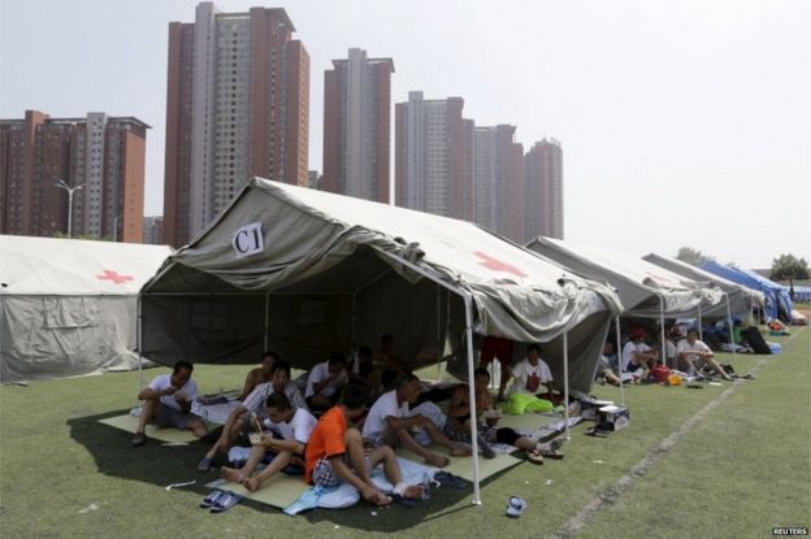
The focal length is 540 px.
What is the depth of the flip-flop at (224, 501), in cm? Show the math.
Endpoints: (211, 510), (240, 497)
Real size ≈ 25.7 cm
Size in pixels = sqrt((240 - 211)^2 + (510 - 497)^2) = 32 px
Depth = focal length * real size / size in pixels = 540 * 25.7 / 32 = 433.7 cm
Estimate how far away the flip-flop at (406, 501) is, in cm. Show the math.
Endpoints: (392, 500), (416, 506)
Real size ≈ 20.1 cm
Size in pixels = sqrt((416 - 392)^2 + (506 - 500)^2) = 25 px
Depth = focal length * real size / size in pixels = 540 * 20.1 / 25 = 434.2 cm
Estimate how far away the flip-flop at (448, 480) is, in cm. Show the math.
Endpoints: (433, 477), (468, 484)
Real size ≈ 33.3 cm
Size in pixels = sqrt((468 - 433)^2 + (484 - 477)^2) = 36 px
Depth = focal length * real size / size in pixels = 540 * 33.3 / 36 = 499.5 cm
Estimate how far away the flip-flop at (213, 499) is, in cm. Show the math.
Endpoints: (200, 506), (226, 493)
Real size ≈ 23.6 cm
Size in pixels = sqrt((226 - 200)^2 + (506 - 493)^2) = 29 px
Depth = focal length * real size / size in pixels = 540 * 23.6 / 29 = 439.4 cm
